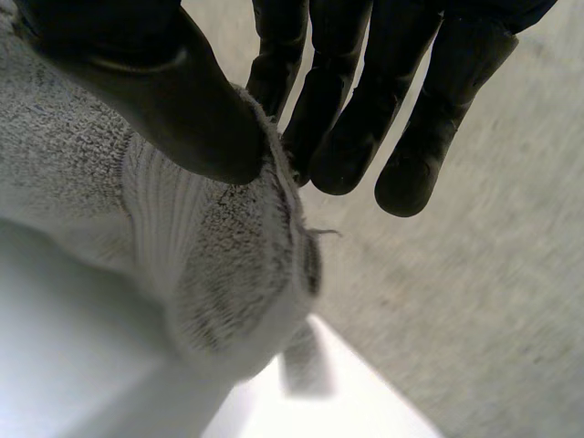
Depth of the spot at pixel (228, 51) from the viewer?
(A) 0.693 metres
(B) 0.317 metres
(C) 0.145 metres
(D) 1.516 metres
(A)
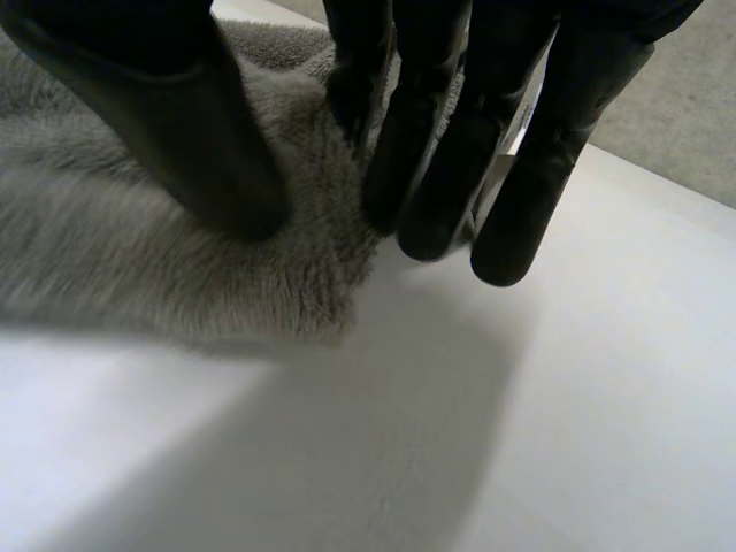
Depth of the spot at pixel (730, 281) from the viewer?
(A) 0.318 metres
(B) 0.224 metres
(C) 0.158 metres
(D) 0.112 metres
(A)
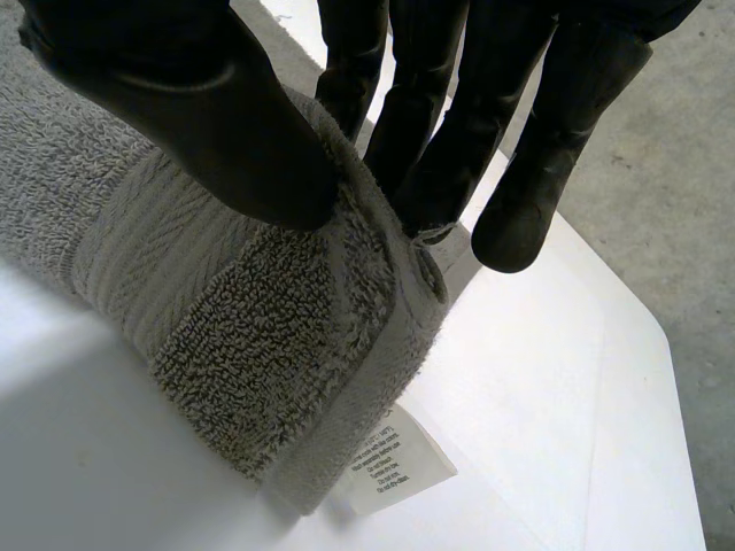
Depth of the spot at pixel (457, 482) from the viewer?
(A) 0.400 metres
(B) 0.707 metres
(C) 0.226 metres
(C)
